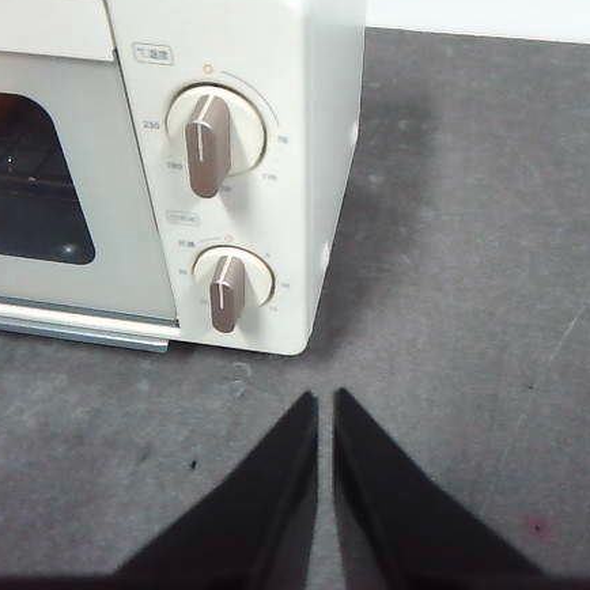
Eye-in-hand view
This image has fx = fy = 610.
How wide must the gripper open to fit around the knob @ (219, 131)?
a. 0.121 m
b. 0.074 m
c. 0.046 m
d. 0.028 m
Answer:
d
